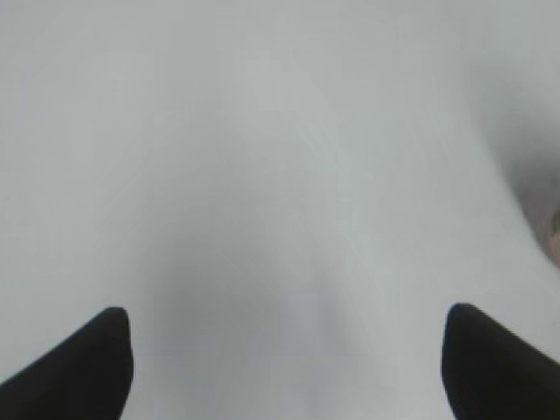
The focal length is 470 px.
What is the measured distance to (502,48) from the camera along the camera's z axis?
16.67 inches

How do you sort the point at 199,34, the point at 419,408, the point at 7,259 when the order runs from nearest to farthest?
1. the point at 419,408
2. the point at 7,259
3. the point at 199,34

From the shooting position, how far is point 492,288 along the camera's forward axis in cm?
33.5

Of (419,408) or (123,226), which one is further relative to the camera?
(123,226)

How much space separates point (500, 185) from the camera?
367 millimetres

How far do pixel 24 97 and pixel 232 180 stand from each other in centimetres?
23.0

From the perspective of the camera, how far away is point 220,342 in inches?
13.31

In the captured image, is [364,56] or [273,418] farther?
[364,56]

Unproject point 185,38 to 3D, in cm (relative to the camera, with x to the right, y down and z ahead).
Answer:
(-9.4, -17.0, 46.6)

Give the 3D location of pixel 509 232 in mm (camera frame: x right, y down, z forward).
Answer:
(168, 17, 350)

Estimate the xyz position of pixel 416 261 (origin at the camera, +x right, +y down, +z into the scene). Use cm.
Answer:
(10.1, 3.8, 34.8)

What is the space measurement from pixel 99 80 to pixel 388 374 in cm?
36.5

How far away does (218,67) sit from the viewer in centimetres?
44.6

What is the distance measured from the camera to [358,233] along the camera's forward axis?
1.186ft

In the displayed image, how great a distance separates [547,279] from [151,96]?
1.176ft

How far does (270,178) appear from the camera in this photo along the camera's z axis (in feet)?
1.28

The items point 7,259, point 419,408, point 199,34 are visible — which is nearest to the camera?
point 419,408

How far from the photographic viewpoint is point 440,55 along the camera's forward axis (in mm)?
427

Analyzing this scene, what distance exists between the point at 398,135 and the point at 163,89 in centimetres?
22.0

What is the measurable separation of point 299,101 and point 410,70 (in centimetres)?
10.3

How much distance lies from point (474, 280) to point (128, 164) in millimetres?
293

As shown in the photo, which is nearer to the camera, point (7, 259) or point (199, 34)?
point (7, 259)

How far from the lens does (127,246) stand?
14.80 inches
